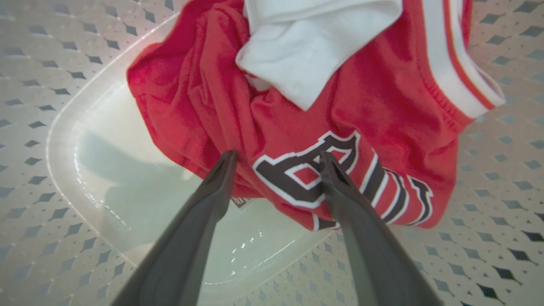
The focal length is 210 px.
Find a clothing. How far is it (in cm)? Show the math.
Location: (199, 97)
Edge pixels: (142, 115), (480, 115)
Size in the image = 480 − 142 = 338 px
Real size ≈ 18.5 cm
Depth = focal length × real size / size in the image = 210 × 18.5 / 338 = 11.5 cm
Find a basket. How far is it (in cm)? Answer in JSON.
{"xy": [42, 93], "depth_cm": 9.0}
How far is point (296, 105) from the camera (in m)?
0.112
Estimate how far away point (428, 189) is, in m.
0.106
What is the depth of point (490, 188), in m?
0.124
